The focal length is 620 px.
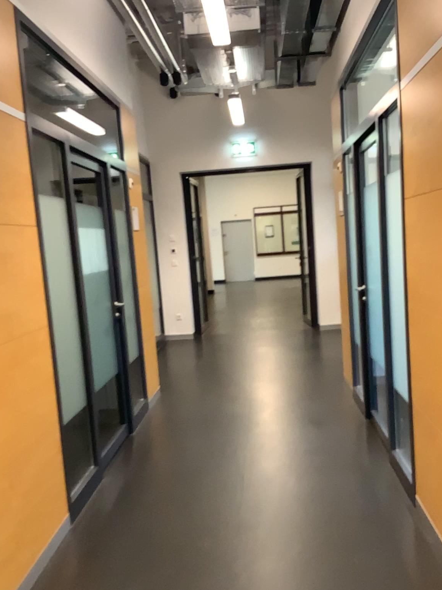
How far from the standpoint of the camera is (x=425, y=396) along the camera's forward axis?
275 cm

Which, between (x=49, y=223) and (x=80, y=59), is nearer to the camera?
(x=49, y=223)

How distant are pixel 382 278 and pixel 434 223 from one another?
3.88 feet

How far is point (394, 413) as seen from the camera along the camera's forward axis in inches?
157

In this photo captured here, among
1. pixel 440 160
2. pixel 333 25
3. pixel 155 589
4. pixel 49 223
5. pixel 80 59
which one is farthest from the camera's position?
pixel 333 25

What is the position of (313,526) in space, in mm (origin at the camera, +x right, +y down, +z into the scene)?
(458, 1142, 3006)

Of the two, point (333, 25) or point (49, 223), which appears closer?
point (49, 223)

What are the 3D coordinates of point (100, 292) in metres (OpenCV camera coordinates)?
(-0.87, -0.01, 4.49)

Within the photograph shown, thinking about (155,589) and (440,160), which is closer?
(440,160)

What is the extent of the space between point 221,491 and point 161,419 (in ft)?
4.95

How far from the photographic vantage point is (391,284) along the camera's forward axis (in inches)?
136

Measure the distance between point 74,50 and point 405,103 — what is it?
7.29ft

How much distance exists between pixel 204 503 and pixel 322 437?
1254 millimetres

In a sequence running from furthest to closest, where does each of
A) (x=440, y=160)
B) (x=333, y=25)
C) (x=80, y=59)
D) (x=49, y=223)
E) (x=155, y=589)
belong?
(x=333, y=25)
(x=80, y=59)
(x=49, y=223)
(x=155, y=589)
(x=440, y=160)

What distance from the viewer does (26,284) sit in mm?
2900

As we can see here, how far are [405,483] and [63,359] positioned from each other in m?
2.05

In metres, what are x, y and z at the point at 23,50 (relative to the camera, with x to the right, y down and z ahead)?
(-0.96, -1.19, 3.10)

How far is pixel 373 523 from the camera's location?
9.77ft

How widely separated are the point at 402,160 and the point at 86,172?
2.08 metres

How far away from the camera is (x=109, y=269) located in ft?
15.3

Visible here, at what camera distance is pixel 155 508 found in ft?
11.0

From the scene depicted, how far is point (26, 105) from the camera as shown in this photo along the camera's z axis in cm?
306

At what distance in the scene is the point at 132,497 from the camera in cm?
354
